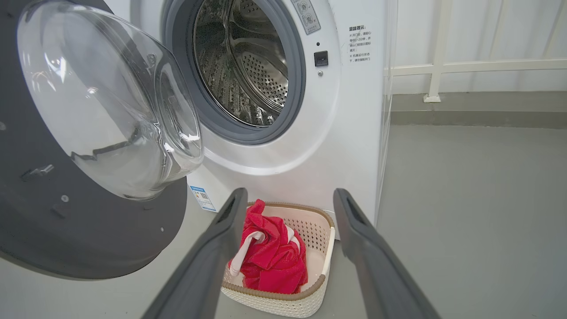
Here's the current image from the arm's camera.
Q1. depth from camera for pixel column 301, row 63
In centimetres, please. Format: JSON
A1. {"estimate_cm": 36.9}

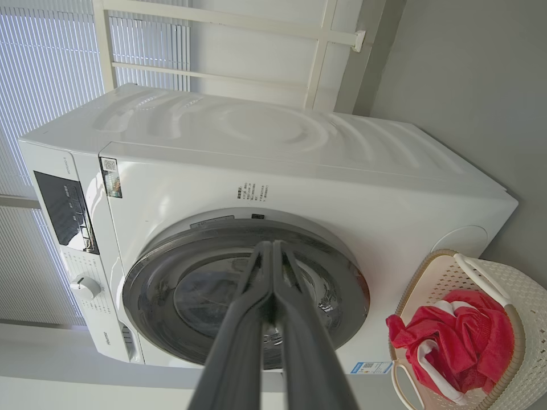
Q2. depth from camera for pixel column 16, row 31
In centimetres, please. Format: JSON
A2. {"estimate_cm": 101.9}

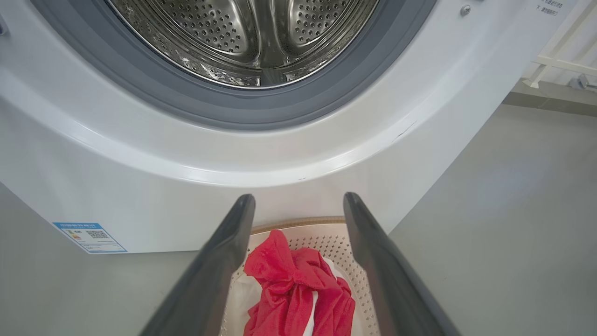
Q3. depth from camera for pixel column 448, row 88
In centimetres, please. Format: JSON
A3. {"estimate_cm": 23.7}

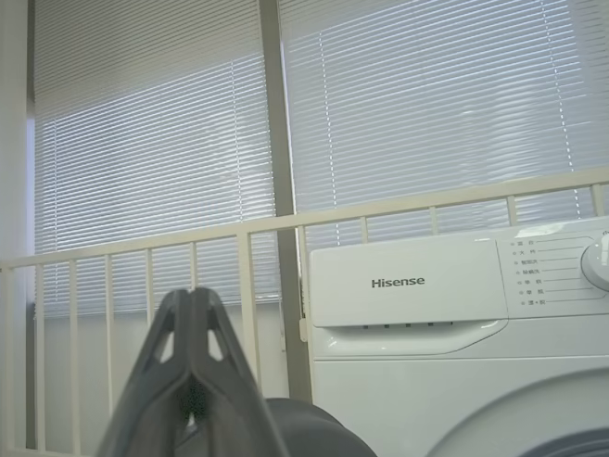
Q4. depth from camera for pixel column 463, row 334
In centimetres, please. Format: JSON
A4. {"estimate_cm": 54.5}

